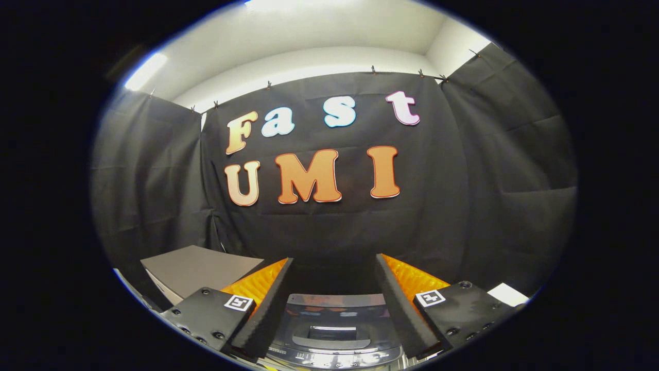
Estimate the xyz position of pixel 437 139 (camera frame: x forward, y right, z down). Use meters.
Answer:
(0.837, 0.628, -0.366)

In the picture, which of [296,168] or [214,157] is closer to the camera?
[296,168]

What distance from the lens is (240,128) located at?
1056 millimetres

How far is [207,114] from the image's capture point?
3.663ft

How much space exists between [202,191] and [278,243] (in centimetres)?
79.6

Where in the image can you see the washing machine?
(334, 330)

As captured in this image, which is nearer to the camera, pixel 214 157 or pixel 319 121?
pixel 319 121

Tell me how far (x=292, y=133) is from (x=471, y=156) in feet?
3.71

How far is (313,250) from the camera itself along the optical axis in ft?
3.24

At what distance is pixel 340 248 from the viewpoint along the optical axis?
954mm

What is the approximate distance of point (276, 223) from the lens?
1020 mm

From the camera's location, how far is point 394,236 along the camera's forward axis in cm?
89.5

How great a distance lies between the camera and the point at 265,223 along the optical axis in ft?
3.40

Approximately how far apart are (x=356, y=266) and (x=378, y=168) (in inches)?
26.92

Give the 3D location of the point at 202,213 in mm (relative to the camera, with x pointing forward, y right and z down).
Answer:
(1017, -1023, 183)

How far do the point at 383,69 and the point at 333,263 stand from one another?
1.64 meters

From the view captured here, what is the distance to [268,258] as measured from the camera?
3.553 ft

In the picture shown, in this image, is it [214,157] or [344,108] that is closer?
[344,108]
